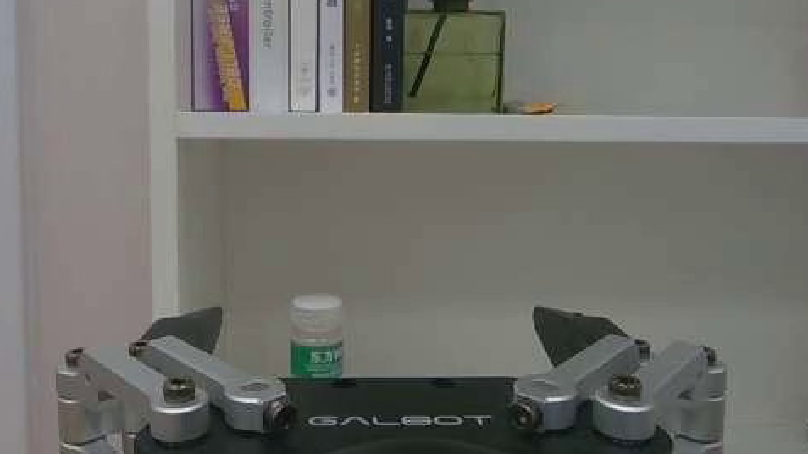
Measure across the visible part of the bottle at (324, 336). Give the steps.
Physical size ≈ 3.8 cm
Edges: (292, 336), (343, 336)
Apparent size = 343 − 292 = 51 px
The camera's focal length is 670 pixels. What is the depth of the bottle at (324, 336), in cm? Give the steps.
Distance = focal length × physical size / apparent size = 670 × 3.8 / 51 = 49.9 cm
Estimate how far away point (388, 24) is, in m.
0.51
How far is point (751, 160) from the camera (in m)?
0.72
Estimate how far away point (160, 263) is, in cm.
45.6
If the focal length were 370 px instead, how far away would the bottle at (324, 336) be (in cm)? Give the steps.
Distance = focal length × physical size / apparent size = 370 × 3.8 / 51 = 27.6 cm
